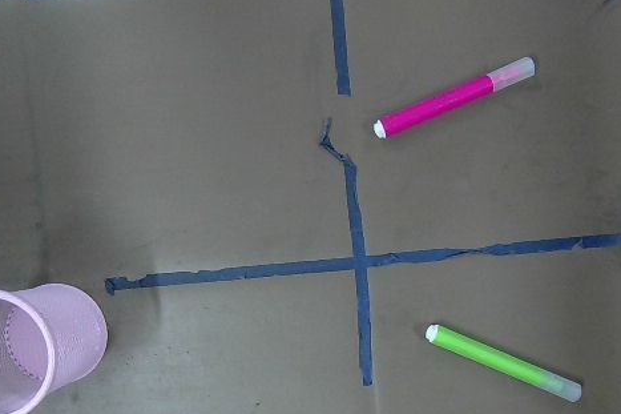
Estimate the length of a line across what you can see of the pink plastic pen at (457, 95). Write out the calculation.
Real span ≈ 13.5 cm
Edges: (375, 131), (533, 64)
Span in the image = √((533 − 375)² + (131 − 64)²) = 172 px
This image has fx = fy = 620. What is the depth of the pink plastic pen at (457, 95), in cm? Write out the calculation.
Depth = focal length × real span / span in the image = 620 × 13.5 / 172 = 48.7 cm
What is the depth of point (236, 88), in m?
0.493
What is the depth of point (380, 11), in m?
0.491
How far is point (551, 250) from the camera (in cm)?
50.2
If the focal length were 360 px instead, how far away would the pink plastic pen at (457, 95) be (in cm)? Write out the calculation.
Depth = focal length × real span / span in the image = 360 × 13.5 / 172 = 28.3 cm
